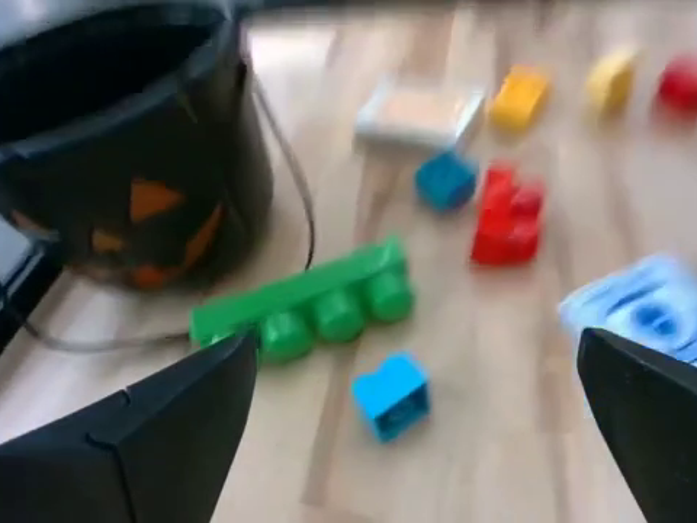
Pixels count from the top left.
Moving leftward in the image from the yellow brick @ 522,95, is the gripper heading away from or toward the blue brick @ 389,391?
=> toward
As a shutter curtain closes across the frame starting from the right, which is hidden last, the blue brick @ 389,391 or the yellow brick @ 522,95?
=> the blue brick
Hooking the card @ 651,302 and towing it leftward across the picture would take it which way, away from the centre or toward the centre?
=> toward the centre
Scanning the photo from top to bottom, which of the blue brick @ 389,391 or the yellow brick @ 522,95 would you reach first?
=> the yellow brick
If a ripple spread out evenly in all directions from the camera, which object would it pass second, the yellow brick @ 522,95 or the blue brick @ 389,391?
=> the yellow brick
A caption banner slides in from one edge of the photo. From which edge, top or bottom, must it come to cover the blue brick @ 389,391 before the yellow brick @ 522,95?
=> bottom
